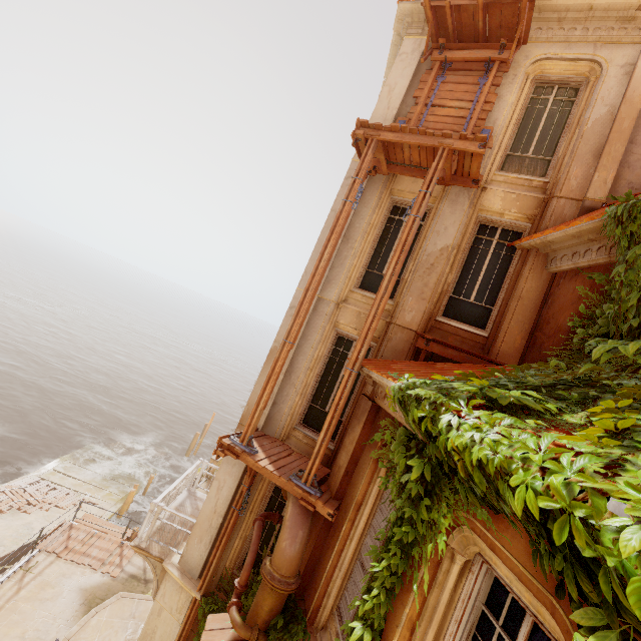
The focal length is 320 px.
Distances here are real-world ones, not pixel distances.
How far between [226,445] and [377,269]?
219 inches

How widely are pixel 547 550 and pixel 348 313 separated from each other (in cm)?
635

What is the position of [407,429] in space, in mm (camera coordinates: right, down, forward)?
(1326, 1664, 4906)

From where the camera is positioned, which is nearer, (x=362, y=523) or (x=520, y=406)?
(x=520, y=406)

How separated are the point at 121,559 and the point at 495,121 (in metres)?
19.8

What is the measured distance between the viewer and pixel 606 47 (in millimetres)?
7297

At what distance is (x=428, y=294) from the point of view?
753 cm

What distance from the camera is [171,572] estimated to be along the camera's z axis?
25.9 ft

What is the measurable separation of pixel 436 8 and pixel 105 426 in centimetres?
4416

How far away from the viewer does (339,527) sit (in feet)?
19.3

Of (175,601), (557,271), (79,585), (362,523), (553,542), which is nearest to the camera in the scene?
(553,542)

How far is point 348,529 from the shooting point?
5609mm

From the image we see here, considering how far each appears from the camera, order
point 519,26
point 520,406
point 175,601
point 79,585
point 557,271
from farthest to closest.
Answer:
point 79,585, point 175,601, point 519,26, point 557,271, point 520,406

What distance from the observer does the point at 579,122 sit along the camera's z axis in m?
7.27

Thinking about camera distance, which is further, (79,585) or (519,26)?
(79,585)

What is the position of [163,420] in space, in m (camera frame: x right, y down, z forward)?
(-21.56, 13.71, 44.09)

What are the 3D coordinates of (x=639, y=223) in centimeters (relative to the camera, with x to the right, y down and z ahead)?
(457, -139, 459)

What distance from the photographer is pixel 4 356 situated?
43031 mm

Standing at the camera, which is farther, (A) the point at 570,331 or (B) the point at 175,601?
(B) the point at 175,601

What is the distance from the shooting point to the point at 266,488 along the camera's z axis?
26.8 ft

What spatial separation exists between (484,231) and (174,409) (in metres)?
51.7

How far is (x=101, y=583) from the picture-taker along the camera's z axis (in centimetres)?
1183

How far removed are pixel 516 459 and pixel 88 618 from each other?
14.9 metres
